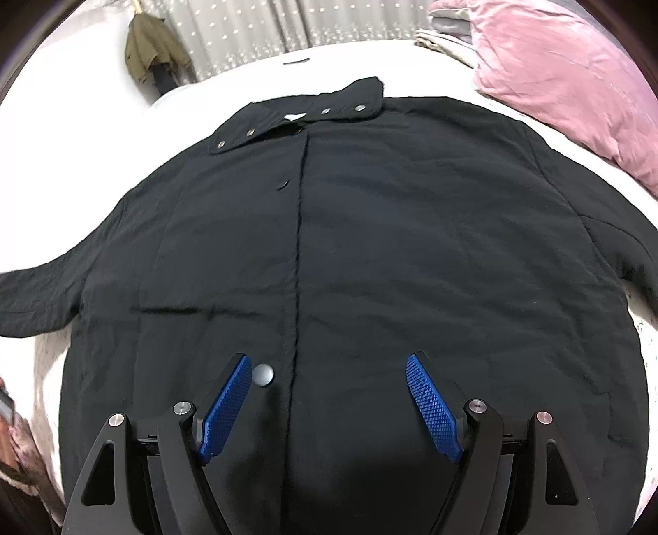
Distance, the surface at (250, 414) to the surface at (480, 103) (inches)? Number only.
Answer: 20.4
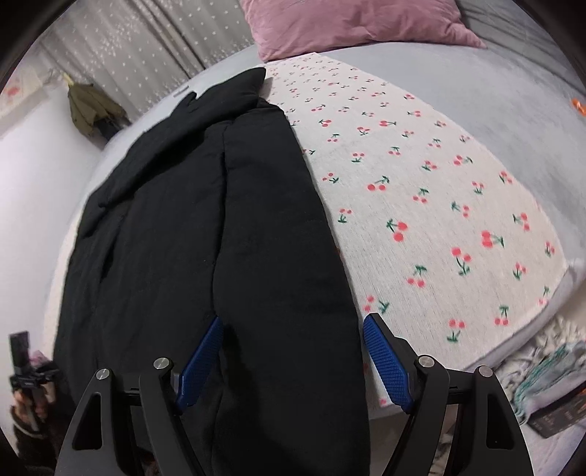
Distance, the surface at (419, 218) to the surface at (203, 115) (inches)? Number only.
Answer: 11.9
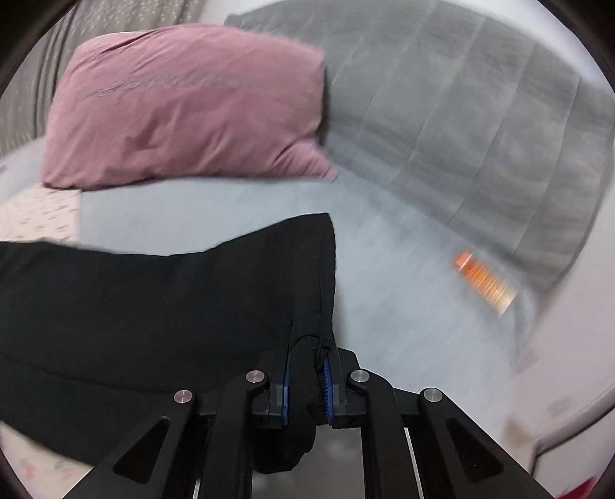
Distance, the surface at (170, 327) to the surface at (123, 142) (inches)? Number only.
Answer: 12.1
